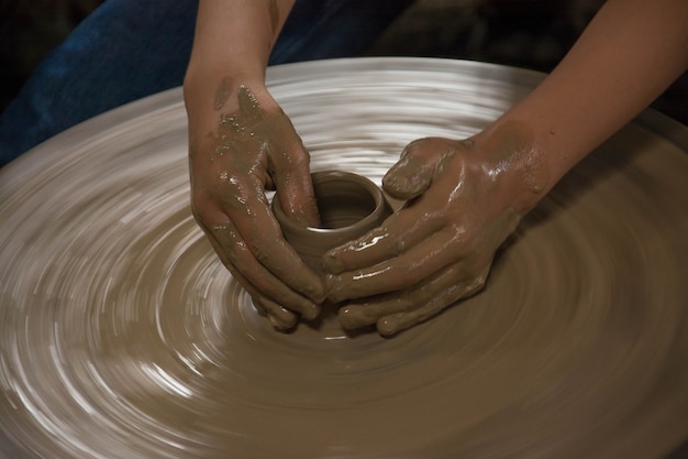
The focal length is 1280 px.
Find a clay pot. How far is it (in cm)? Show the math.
Location: (335, 215)
Edges: (290, 243), (377, 186)
Size in pixels = √((377 - 290)² + (243 - 186)²) = 104 px
True size ≈ 7.0 cm
Distance = focal length · true size / size in pixels = 1280 · 7.0 / 104 = 86.2 cm
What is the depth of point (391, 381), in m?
0.786
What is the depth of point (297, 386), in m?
0.792
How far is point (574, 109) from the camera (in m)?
0.876
